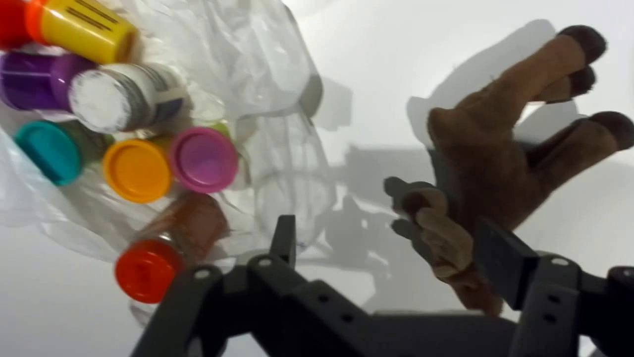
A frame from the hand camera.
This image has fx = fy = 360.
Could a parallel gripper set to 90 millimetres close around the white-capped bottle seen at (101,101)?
yes
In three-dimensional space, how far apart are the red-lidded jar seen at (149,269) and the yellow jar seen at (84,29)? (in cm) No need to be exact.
18 centimetres
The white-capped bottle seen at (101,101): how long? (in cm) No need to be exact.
9 centimetres
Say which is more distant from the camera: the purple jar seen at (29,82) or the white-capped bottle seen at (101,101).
the purple jar
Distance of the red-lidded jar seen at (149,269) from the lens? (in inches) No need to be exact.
10 inches
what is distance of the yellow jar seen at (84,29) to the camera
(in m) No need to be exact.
0.26 metres
